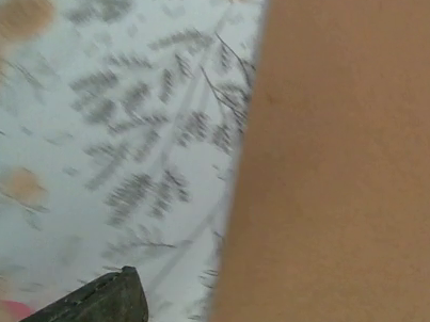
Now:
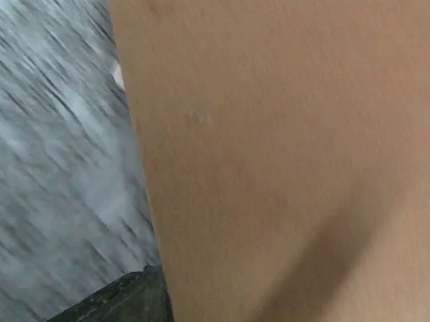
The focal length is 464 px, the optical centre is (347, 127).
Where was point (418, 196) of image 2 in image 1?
out of view
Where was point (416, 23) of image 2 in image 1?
out of view
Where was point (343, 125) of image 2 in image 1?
out of view
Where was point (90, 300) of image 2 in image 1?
on the gripper
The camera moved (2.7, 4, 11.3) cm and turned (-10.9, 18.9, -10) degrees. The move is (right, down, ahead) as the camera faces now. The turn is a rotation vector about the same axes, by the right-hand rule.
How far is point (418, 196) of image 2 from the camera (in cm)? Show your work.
Match in image 1: out of view, so can't triangulate
Estimated depth ≈ 13.3 cm
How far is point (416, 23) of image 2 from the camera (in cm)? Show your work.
Match in image 1: out of view, so can't triangulate
Estimated depth ≈ 14.4 cm
